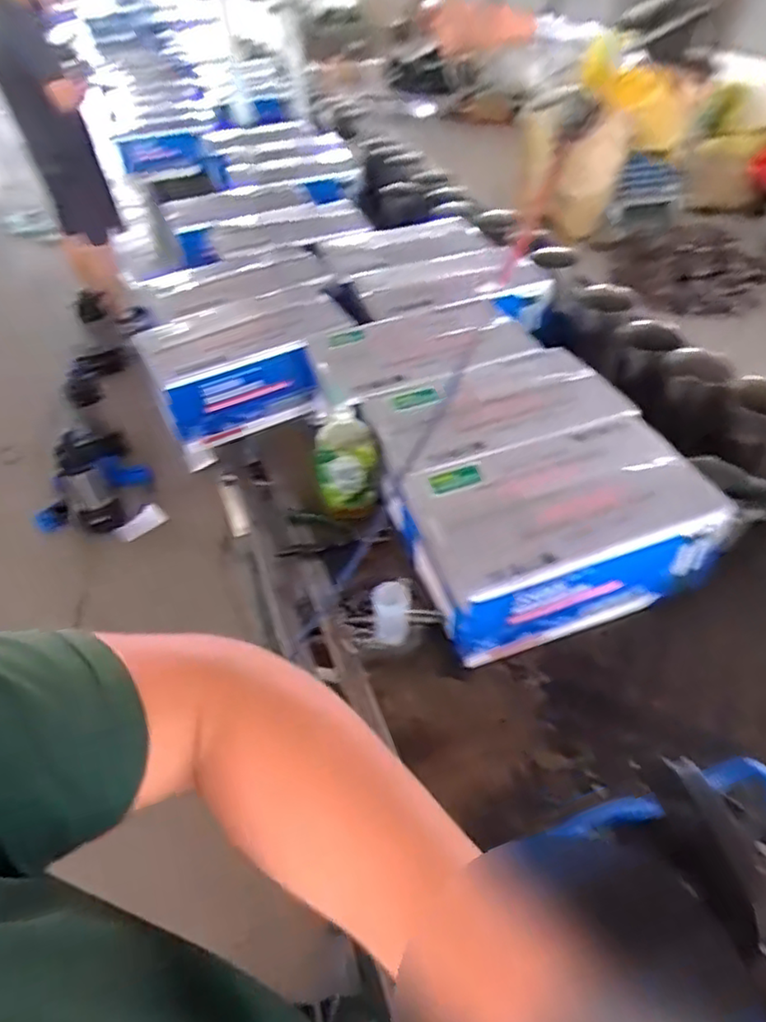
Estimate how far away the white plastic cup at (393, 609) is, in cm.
87.2
